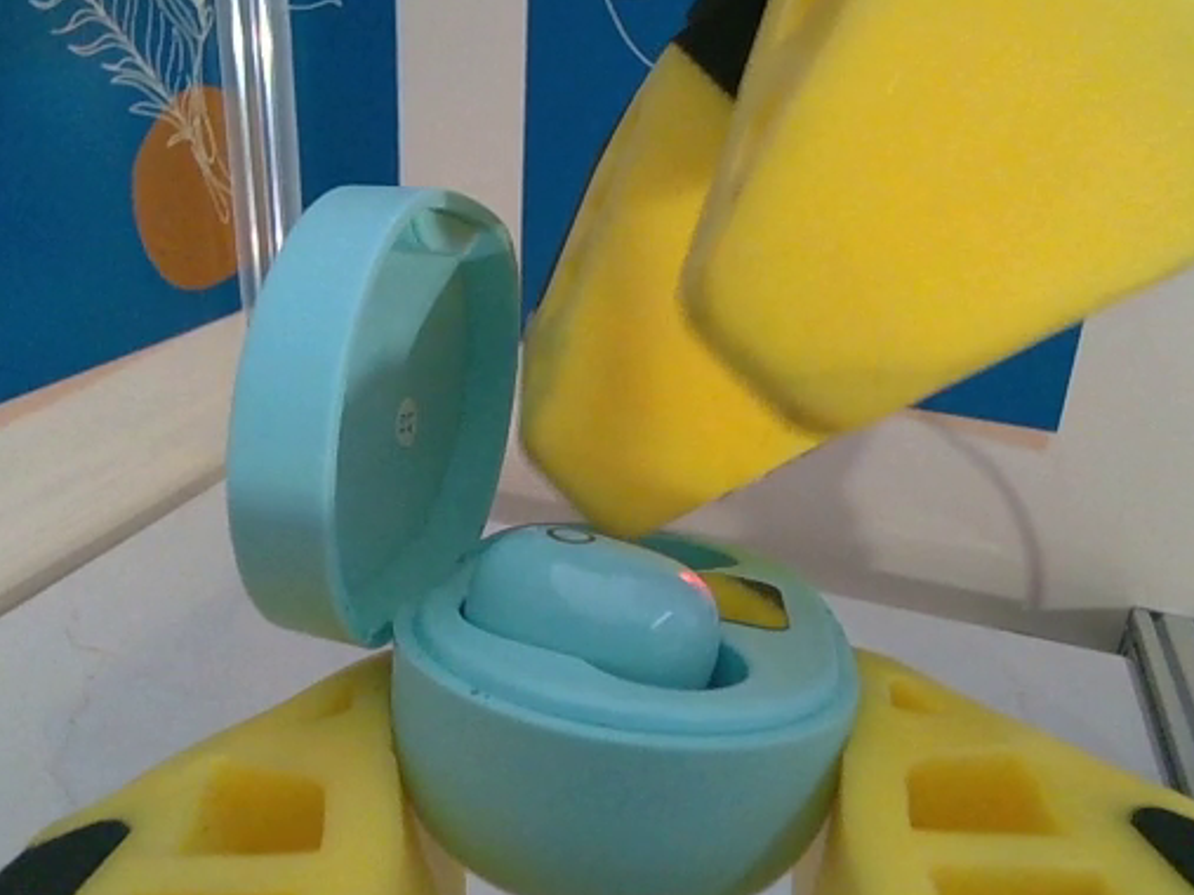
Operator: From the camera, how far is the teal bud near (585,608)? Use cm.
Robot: 7.4 centimeters from the camera.
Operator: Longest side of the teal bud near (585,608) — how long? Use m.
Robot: Maybe 0.022 meters.
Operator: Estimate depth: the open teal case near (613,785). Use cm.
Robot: Somewhere near 6.4 centimeters.
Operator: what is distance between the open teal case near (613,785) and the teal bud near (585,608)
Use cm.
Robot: 1.4 centimeters or so.
